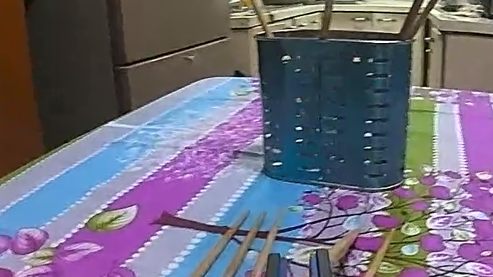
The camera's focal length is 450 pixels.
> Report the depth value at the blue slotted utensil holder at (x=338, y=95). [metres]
Close to 0.403 m.
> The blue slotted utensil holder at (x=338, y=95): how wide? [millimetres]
Around 140 mm, I'd say.
